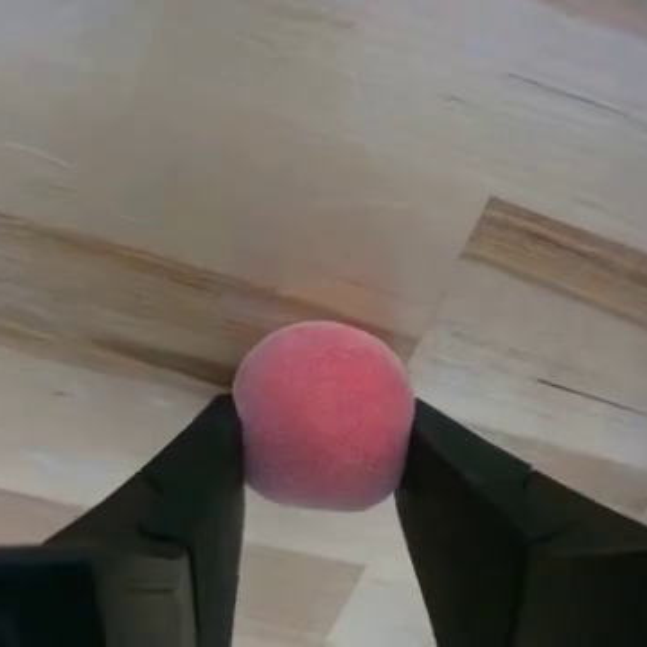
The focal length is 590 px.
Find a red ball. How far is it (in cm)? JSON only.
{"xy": [324, 398], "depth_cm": 8.8}
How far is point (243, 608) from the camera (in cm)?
13.8
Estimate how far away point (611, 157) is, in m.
0.096
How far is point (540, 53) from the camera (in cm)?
8.9
